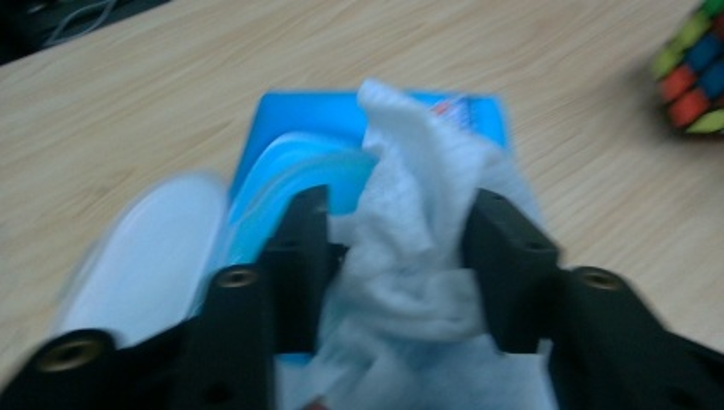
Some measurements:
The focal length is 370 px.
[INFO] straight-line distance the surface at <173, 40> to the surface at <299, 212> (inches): 12.4
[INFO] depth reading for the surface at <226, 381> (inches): 1.9
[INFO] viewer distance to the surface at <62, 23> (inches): 58.5
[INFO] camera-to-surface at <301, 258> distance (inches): 2.9
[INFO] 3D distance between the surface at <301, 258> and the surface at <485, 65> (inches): 9.8
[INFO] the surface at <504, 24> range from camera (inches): 11.6
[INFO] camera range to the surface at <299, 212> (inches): 3.6
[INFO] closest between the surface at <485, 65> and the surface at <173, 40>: surface at <485, 65>
